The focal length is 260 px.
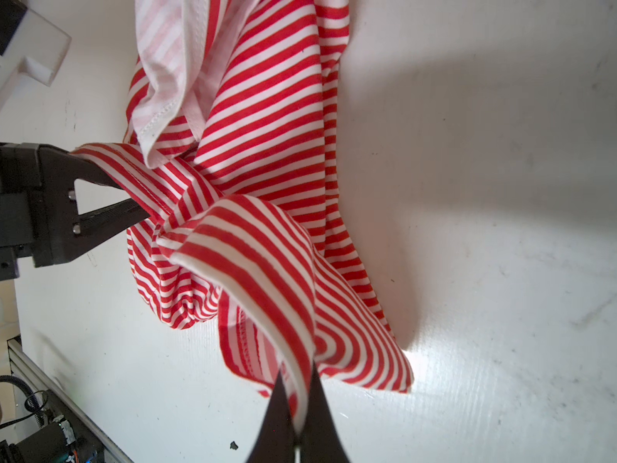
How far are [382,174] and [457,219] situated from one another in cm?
4.7

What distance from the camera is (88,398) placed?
40.8 centimetres

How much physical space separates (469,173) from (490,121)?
0.081 feet

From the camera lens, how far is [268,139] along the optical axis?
15.4cm

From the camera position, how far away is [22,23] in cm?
14.3

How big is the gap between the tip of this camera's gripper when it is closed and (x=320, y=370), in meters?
0.02

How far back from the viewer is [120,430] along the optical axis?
36.8 cm

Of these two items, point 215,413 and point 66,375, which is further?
point 66,375

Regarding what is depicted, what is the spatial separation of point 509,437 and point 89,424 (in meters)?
0.57

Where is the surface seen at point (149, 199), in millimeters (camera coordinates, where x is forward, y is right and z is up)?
(176, -113, 22)

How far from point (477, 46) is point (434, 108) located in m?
0.03

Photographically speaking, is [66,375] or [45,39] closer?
[45,39]

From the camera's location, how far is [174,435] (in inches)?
12.02

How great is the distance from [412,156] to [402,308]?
87 mm

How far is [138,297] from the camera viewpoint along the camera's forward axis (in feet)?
0.98

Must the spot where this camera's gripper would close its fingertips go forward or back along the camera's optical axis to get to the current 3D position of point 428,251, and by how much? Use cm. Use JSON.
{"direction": "forward", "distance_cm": 5.9}

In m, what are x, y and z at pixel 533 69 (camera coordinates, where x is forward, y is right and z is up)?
(0.124, 0.105, 0.071)

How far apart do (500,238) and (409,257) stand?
4.5cm

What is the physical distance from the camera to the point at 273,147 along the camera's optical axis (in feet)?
0.51

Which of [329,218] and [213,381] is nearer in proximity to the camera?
[329,218]

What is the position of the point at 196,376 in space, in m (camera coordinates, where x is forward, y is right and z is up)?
(0.271, -0.119, -0.143)

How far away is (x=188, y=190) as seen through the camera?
16.8 centimetres

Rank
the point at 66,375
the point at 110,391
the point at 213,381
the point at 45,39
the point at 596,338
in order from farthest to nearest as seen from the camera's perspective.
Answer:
1. the point at 66,375
2. the point at 110,391
3. the point at 213,381
4. the point at 45,39
5. the point at 596,338

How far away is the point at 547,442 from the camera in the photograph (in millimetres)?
144

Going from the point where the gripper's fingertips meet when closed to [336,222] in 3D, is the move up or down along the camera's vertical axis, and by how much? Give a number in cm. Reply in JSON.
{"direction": "up", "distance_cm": 5.4}

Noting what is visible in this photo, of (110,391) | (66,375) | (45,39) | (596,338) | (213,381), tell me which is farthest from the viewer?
(66,375)

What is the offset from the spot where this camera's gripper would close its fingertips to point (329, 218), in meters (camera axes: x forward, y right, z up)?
(0.074, 0.019, 0.057)
